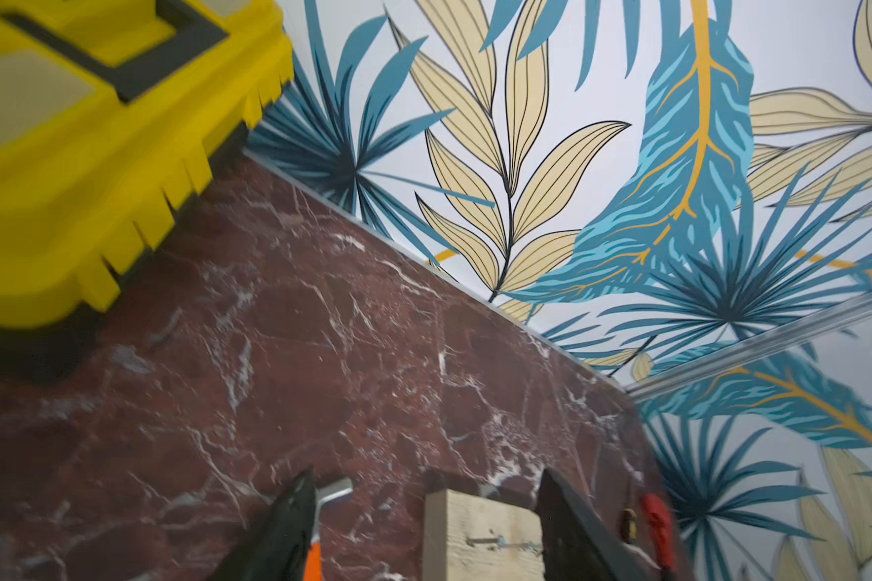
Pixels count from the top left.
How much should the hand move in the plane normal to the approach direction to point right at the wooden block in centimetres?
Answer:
right by 3.4 centimetres / down by 27.4 centimetres
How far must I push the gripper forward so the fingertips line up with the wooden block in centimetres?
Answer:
approximately 11.0 centimetres
